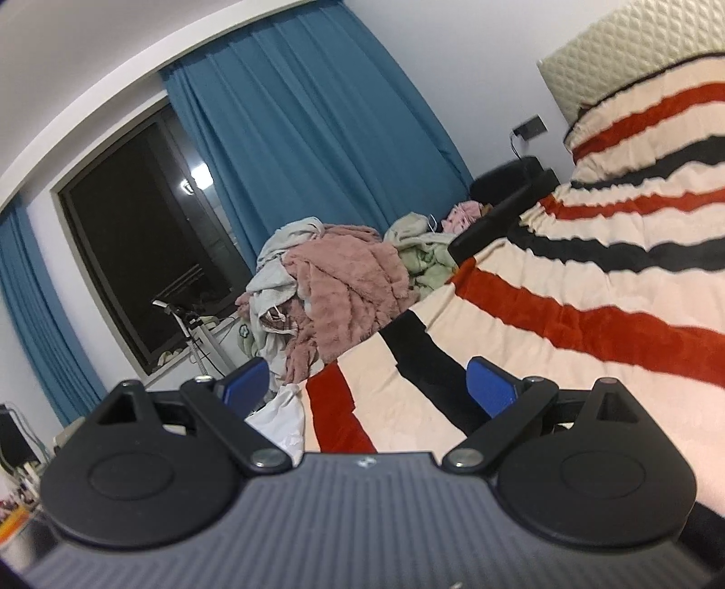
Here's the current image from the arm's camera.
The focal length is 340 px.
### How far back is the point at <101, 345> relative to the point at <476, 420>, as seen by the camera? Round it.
1.2 m

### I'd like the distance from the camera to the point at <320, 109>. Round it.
1.8 m

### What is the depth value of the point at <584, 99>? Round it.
0.9 m

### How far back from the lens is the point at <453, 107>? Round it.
1.8 m

